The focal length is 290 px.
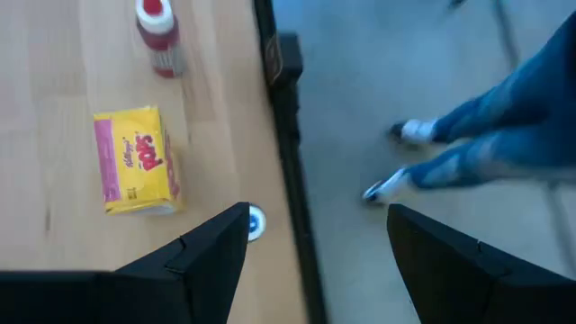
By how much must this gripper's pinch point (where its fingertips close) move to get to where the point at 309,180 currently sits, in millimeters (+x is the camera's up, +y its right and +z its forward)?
(-47, 67, 1130)

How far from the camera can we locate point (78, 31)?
309 mm

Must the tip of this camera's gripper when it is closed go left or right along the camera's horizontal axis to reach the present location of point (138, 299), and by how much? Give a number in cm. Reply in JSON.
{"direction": "left", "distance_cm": 3.3}

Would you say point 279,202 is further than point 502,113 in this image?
No

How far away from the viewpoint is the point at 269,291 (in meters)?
0.32

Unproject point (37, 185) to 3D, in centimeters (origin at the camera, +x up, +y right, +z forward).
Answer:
(-2.0, -24.4, 27.7)

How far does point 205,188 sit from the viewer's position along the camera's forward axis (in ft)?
1.05

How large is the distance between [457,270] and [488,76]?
1944 mm

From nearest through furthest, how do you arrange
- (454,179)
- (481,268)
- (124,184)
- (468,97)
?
(481,268)
(124,184)
(454,179)
(468,97)

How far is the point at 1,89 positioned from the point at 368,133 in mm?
1244

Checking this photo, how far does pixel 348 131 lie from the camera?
132.0cm

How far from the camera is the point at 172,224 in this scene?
0.30m

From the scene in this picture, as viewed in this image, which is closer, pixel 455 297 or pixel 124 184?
pixel 455 297

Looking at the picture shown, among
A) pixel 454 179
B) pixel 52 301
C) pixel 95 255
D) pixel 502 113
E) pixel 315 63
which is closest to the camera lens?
pixel 52 301

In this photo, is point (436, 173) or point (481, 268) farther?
point (436, 173)

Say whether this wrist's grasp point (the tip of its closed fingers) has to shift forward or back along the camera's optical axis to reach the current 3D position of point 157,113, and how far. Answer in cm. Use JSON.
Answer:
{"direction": "forward", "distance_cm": 9.4}

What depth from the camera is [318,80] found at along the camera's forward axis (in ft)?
4.32

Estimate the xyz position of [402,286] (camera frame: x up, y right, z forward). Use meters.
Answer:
(-0.539, 0.495, 1.282)

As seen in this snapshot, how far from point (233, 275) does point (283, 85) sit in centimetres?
26.7

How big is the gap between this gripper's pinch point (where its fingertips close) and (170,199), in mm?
125

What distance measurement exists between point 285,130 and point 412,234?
0.27 meters

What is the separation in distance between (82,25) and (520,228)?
1922 mm

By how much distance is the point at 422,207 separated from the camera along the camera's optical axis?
136.1 centimetres

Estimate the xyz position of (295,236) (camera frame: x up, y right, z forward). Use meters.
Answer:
(-0.083, 0.006, 0.341)

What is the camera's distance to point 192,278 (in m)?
0.06

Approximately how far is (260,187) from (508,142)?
0.74 m

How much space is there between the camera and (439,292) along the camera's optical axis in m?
0.07
